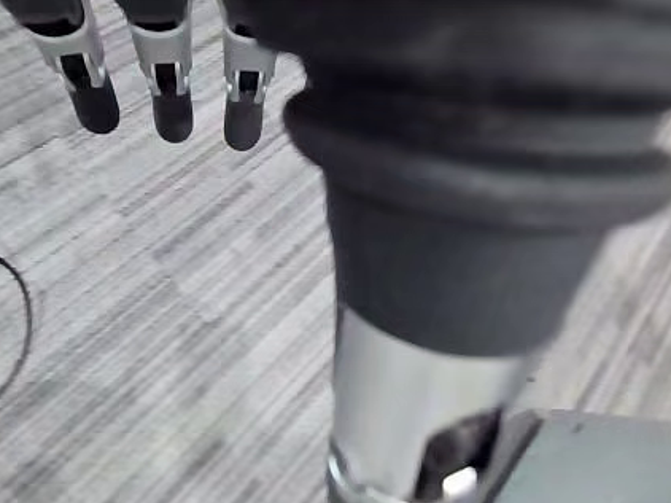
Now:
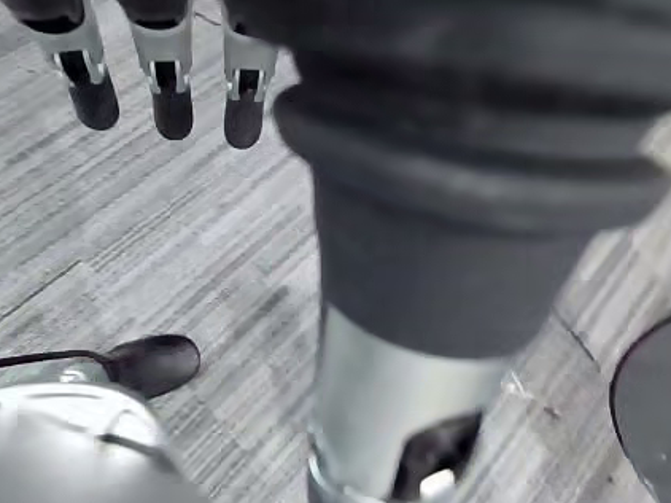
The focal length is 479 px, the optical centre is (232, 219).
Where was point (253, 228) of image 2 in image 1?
hidden
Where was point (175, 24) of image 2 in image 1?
on the gripper
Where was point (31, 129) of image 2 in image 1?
out of view
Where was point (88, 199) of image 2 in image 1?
hidden
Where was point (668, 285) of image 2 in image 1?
hidden
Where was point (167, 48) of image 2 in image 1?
on the gripper
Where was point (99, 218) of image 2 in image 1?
hidden
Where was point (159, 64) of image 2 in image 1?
on the gripper
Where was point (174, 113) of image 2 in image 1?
on the gripper
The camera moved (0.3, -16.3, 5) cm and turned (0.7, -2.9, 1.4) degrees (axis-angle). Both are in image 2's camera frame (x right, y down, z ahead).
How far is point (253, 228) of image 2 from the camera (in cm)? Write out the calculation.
Match in image 1: hidden, so can't triangulate
Estimated depth ≈ 62.9 cm
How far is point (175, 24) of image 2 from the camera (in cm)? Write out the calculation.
Match in image 1: it moves with the camera, so can't triangulate
Estimated depth ≈ 13.9 cm
